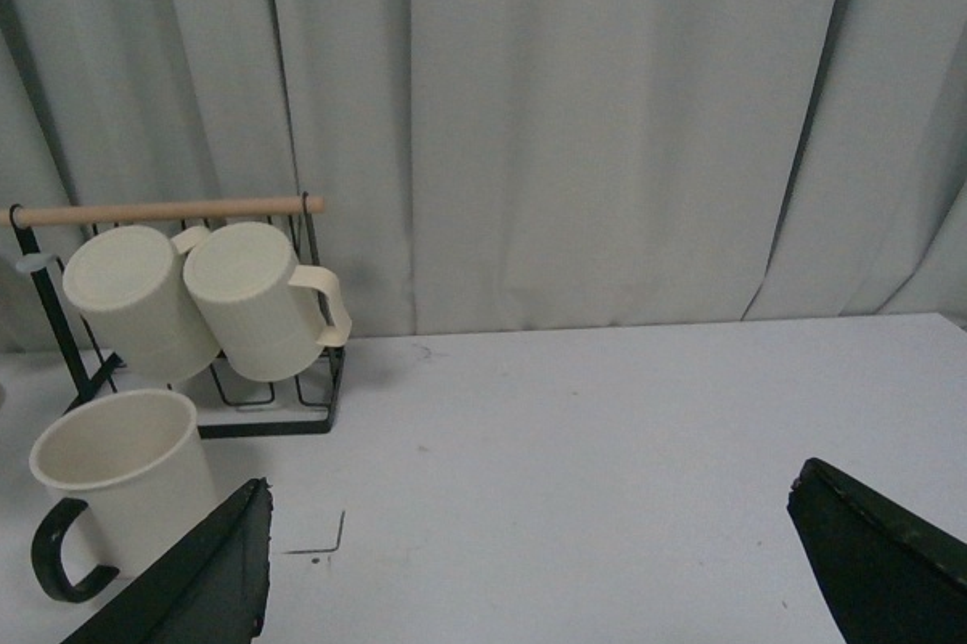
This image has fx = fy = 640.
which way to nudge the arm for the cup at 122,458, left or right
Left, no doubt.
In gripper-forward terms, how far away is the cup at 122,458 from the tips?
Roughly 0.258 m ahead of the tips.
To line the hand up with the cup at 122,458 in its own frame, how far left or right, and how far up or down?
It's 0.235 m left and 0.218 m down in the gripper's frame.
